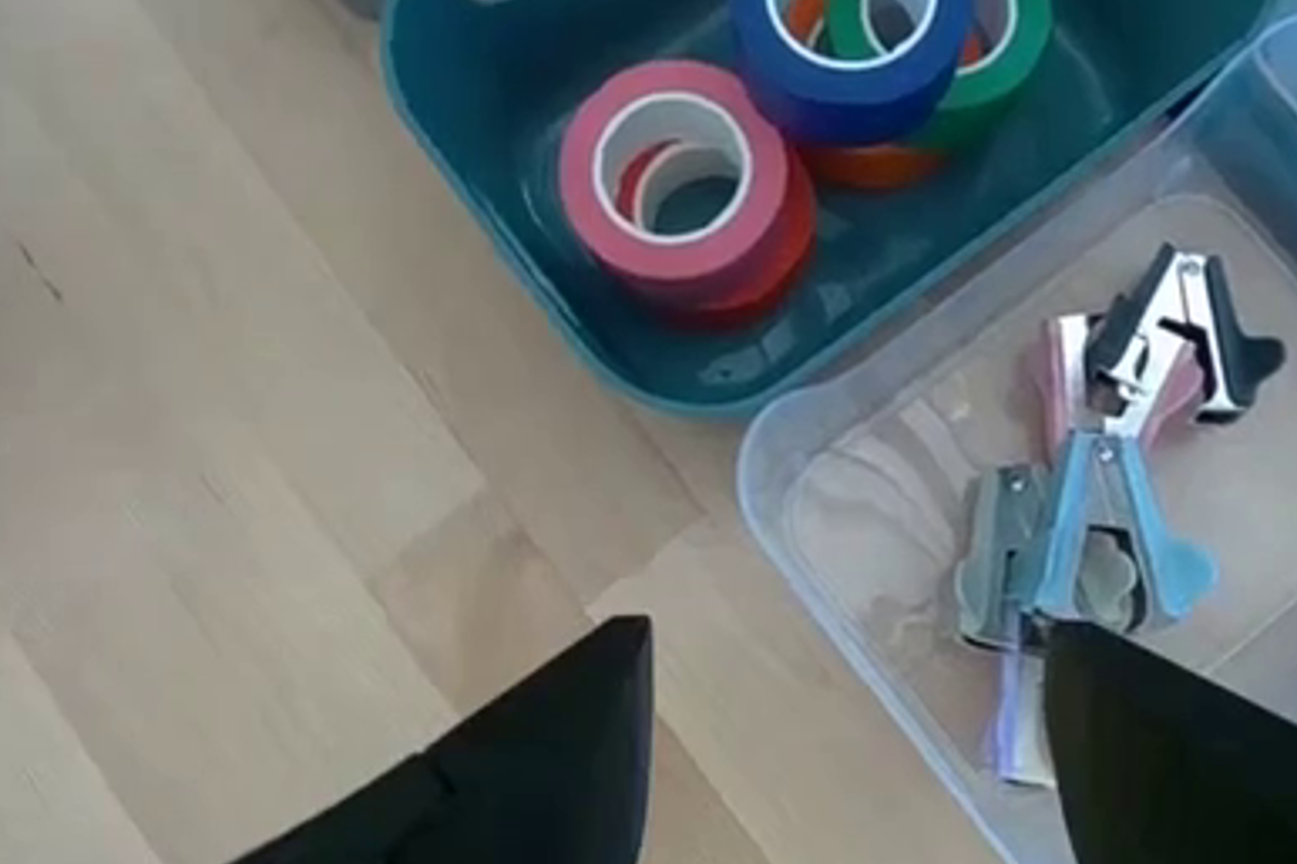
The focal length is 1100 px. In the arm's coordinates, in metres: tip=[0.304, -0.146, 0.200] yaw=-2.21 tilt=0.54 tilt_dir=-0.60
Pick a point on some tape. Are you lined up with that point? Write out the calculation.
Tape: pixel (690, 189)
Going straight down, the gripper lands at: (811, 672)
Offset right in the image ≈ -0.037 m
Offset up in the image ≈ 0.145 m
Image right, in the arm's axes = (cos(yaw), sin(yaw)) = (cos(-2.21), sin(-2.21)) = (-0.597, -0.803)
Image up, in the arm's axes = (-sin(yaw), cos(yaw)) = (0.803, -0.597)
Move = offset right × image right + offset up × image up = -0.037 × (-0.597, -0.803) + 0.145 × (0.803, -0.597) = (0.139, -0.057) m
Goal = tip + move = (0.304, -0.146) + (0.139, -0.057) = (0.443, -0.203) m
Length of the move = √(0.139² + (-0.057)²) = 0.150 m
Lined up (within 0.02 m)? 0.150 ≥ 0.02, so no
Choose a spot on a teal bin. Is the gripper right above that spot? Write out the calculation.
Teal bin: pixel (445, 65)
Going straight down, the gripper lands at: (811, 672)
Offset right in the image ≈ -0.099 m
Offset up in the image ≈ 0.160 m
Image right, in the arm's axes = (cos(yaw), sin(yaw)) = (cos(-2.21), sin(-2.21)) = (-0.597, -0.803)
Image up, in the arm's axes = (-sin(yaw), cos(yaw)) = (0.803, -0.597)
Move = offset right × image right + offset up × image up = -0.099 × (-0.597, -0.803) + 0.160 × (0.803, -0.597) = (0.188, -0.016) m
Goal = tip + move = (0.304, -0.146) + (0.188, -0.016) = (0.492, -0.162) m
Length of the move = √(0.188² + (-0.016)²) = 0.189 m
Lined up (within 0.02 m)? 0.189 ≥ 0.02, so no
